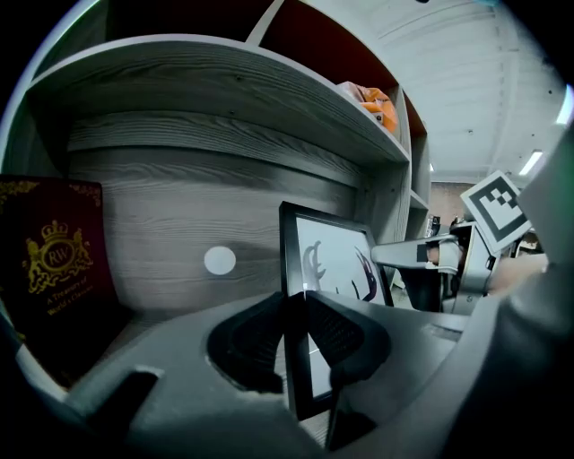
Comparing the spot at pixel [262, 308] and the spot at pixel [292, 243], the more distant object is the spot at pixel [292, 243].
The 3D distance between the spot at pixel [215, 154] and the spot at pixel [289, 110] comes to 4.7 inches.
The picture puts the spot at pixel [215, 154] at a depth of 6.7 inches.
The range from the camera to the spot at pixel [289, 110] is 5.4 inches.
The distance between the camera and the spot at pixel [198, 149] comes out to 6.1 inches.
The spot at pixel [315, 172] sits 9.6 inches from the camera.
The spot at pixel [169, 177] sits 5.8 inches from the camera.
The spot at pixel [262, 308] lies at a distance from the spot at pixel [169, 177] of about 8.2 inches.
